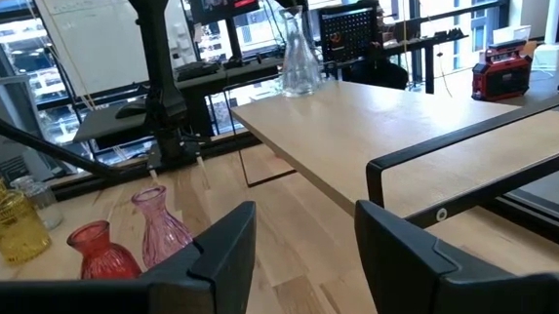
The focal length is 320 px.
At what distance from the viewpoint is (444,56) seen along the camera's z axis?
3.518 metres

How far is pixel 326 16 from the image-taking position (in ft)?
7.446

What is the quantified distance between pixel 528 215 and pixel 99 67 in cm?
345.2

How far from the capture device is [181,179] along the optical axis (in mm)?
661

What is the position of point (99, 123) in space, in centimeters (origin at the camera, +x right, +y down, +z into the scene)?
(-64.1, -11.9, 111.1)

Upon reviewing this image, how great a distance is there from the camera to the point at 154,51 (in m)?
0.626

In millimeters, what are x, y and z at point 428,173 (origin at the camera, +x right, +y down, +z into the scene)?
(93, 10, 198)

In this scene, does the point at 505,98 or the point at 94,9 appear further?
the point at 505,98

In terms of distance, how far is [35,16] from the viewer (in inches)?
112.85

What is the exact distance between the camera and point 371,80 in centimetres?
282.1

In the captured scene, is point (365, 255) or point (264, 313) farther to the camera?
point (264, 313)

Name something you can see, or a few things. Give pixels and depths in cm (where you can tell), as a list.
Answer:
- shelf (388, 121): 30.7 cm
- clear vase (298, 54)

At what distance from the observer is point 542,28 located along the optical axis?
3850mm

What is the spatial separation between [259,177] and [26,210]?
371 millimetres

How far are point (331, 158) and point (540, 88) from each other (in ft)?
13.798

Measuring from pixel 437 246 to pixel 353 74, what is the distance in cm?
289.2

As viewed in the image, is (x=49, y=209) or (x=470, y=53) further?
(x=470, y=53)

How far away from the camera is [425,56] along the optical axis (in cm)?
300.3
